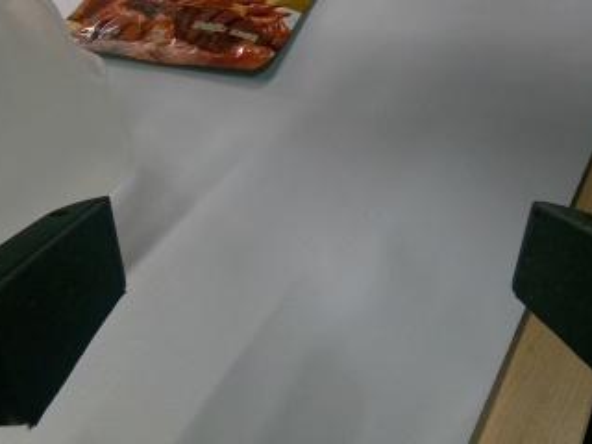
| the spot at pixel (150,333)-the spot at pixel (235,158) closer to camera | The spot at pixel (150,333) |
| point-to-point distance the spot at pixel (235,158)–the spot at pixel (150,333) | 9 cm |
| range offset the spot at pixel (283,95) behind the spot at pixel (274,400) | 10 cm |
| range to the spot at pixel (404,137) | 21 cm |
